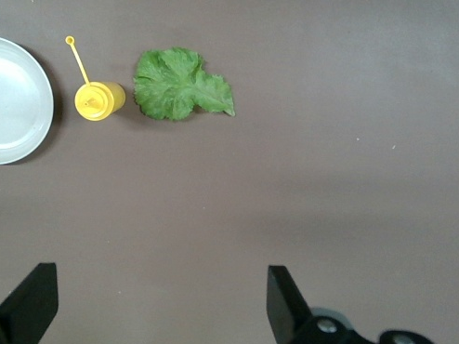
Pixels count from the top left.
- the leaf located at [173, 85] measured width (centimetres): 14.2
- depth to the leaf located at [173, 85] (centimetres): 56.9
